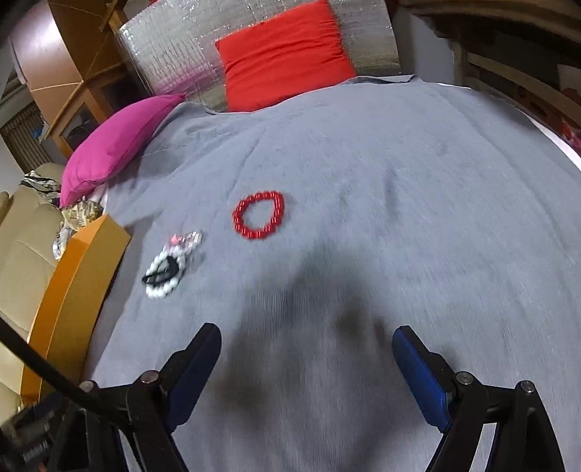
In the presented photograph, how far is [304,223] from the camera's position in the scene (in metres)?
0.21

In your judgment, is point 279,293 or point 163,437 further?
point 279,293

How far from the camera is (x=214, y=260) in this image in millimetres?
223

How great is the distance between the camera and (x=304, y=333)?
0.15 metres

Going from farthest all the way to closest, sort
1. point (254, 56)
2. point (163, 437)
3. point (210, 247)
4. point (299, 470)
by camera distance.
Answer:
point (254, 56)
point (210, 247)
point (299, 470)
point (163, 437)

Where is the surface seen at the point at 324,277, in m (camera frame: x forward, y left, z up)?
(0.172, -0.024, -0.029)

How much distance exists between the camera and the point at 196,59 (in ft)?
2.41

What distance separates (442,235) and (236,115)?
2.044 feet

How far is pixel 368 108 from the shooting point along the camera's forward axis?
350 millimetres

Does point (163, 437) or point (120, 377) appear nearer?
point (163, 437)

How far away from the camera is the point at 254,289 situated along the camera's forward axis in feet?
0.61

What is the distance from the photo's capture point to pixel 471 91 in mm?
311

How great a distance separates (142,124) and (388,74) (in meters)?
0.81

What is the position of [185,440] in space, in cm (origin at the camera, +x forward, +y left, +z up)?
(11.8, 7.8, -14.0)

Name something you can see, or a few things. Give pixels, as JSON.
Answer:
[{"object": "silver foil panel", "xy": [204, 51]}, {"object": "red bracelet", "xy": [237, 218]}]

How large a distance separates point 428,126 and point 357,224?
0.19 meters

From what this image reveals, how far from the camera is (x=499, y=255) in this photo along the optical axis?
131 mm

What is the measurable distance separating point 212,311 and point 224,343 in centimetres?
3.2
